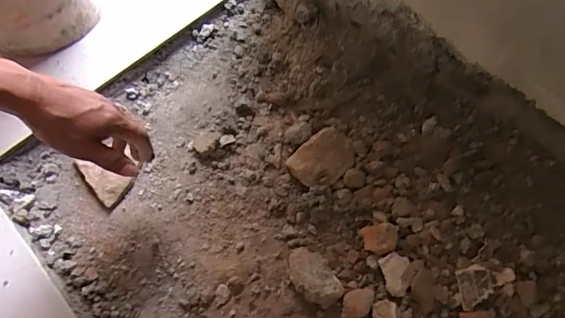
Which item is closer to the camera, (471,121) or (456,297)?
(456,297)

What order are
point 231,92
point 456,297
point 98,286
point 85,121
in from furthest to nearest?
point 231,92 → point 98,286 → point 456,297 → point 85,121

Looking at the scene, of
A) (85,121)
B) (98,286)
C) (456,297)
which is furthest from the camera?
(98,286)

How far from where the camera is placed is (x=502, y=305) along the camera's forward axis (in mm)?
463

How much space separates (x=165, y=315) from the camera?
52.2cm

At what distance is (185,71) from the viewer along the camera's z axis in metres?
0.689

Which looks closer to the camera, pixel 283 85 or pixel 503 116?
pixel 503 116

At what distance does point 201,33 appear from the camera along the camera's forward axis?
698 mm

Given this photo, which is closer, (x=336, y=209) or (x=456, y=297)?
(x=456, y=297)

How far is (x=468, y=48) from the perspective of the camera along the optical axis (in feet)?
1.599

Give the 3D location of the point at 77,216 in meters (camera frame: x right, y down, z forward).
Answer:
(-0.271, 0.076, 0.596)

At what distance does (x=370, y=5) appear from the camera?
0.581 metres

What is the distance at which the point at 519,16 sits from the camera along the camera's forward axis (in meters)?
0.403

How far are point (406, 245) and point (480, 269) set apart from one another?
0.285 feet

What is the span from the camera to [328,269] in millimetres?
506

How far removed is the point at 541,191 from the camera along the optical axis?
1.703 feet

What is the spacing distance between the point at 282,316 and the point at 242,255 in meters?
0.088

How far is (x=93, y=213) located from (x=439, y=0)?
515 millimetres

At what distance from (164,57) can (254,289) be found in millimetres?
388

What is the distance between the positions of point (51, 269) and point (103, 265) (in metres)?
0.060

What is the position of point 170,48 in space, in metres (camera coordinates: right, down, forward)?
(-0.173, -0.174, 0.690)

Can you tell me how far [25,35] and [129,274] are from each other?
1.211 feet

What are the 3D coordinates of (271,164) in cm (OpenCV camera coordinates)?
(-1.5, 0.8, 59.0)
